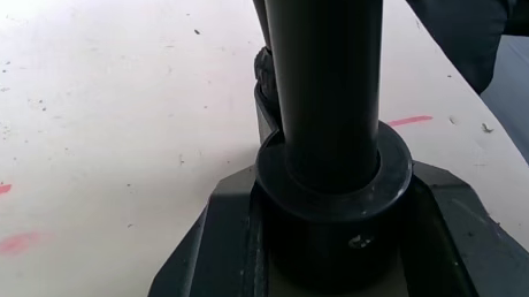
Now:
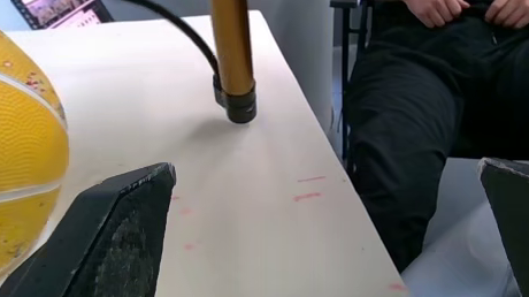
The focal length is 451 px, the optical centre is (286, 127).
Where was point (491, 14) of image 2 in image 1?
out of view
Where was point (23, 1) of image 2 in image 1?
out of view
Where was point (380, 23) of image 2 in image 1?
out of view
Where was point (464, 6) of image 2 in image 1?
out of view
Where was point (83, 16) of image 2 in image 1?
out of view
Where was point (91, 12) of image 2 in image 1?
out of view
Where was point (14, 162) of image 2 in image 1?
out of view
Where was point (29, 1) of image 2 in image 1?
out of view
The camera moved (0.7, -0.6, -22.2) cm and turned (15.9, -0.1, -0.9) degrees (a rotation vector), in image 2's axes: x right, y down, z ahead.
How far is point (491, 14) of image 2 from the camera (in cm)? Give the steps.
Same point in image 1: out of view, so can't triangulate
Depth: about 91.5 cm
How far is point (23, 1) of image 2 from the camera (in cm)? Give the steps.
Same point in image 1: out of view, so can't triangulate
Depth: about 80.7 cm
